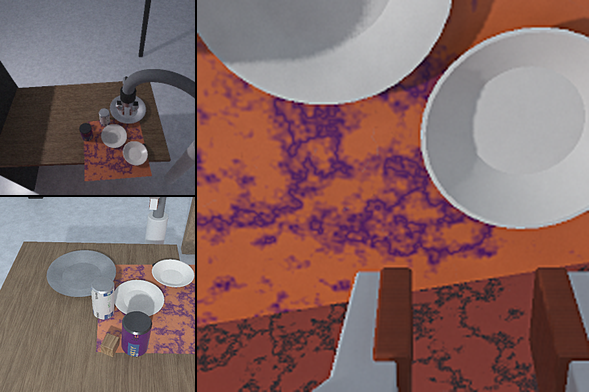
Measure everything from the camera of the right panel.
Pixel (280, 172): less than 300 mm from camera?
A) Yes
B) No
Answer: B
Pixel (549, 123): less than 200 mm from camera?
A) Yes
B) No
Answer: B
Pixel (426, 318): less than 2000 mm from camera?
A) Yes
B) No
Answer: A
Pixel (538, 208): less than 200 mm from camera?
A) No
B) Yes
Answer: A
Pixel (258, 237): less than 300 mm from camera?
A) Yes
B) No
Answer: B
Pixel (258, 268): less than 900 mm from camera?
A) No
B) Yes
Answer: B
